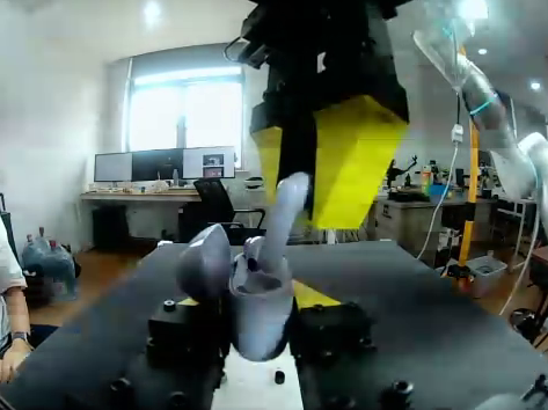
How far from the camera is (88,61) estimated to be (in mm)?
1972

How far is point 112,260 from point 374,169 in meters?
2.771

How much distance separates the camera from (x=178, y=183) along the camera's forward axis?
2.470 meters

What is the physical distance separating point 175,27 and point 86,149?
5.936 ft

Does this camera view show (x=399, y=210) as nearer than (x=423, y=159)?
Yes

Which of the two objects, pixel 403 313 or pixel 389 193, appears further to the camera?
pixel 389 193

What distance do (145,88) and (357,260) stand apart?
10.876 feet

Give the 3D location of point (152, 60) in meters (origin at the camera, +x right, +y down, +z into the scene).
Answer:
(-1.610, -1.920, 2.547)

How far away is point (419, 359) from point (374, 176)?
0.292 metres

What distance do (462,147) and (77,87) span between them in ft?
16.330

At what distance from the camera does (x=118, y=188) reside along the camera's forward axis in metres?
2.317

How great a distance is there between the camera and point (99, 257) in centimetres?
215.8

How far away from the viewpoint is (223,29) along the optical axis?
2.223 metres

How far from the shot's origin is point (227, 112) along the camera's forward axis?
9.109ft

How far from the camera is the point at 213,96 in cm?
274.3

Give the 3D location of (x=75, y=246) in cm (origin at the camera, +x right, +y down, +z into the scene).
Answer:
(-226.6, 52.1, 210.3)

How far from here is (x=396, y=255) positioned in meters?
0.566

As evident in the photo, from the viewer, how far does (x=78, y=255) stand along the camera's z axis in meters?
2.103

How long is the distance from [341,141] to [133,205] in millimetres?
3296

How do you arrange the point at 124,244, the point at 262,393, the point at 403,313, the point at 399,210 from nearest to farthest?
1. the point at 262,393
2. the point at 403,313
3. the point at 399,210
4. the point at 124,244

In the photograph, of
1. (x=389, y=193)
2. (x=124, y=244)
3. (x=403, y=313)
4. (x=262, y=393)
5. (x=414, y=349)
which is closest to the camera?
(x=262, y=393)

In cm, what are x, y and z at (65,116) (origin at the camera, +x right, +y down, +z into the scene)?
(-228.0, -94.3, 181.0)

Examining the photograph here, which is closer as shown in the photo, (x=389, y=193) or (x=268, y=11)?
(x=268, y=11)
